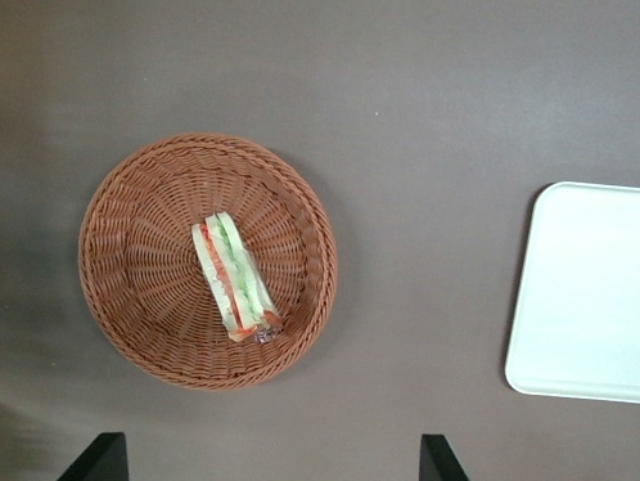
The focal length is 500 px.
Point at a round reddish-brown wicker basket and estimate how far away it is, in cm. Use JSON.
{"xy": [138, 277], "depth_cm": 60.6}
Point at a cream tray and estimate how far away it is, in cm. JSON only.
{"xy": [620, 295], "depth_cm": 60.3}
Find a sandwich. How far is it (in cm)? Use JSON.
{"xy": [233, 279], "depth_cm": 52.0}
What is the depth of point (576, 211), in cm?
58.1
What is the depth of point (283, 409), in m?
0.65
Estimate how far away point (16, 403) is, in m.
0.66
